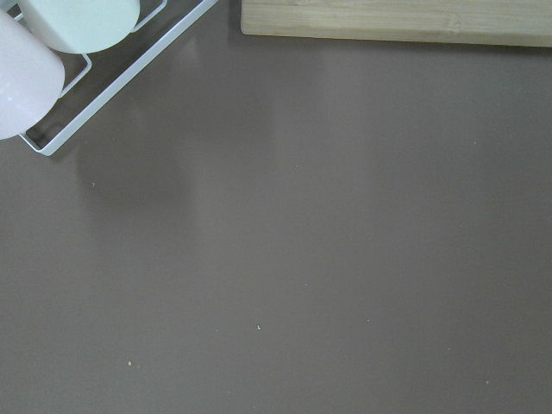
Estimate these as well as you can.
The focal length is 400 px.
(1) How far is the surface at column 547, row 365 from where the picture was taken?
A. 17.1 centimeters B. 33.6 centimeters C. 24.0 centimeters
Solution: B
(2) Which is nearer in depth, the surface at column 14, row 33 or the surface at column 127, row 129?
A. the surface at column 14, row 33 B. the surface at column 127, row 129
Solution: A
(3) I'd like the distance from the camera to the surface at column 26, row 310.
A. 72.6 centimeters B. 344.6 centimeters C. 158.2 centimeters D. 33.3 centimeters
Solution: D
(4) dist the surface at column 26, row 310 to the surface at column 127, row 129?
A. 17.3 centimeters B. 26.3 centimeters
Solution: A
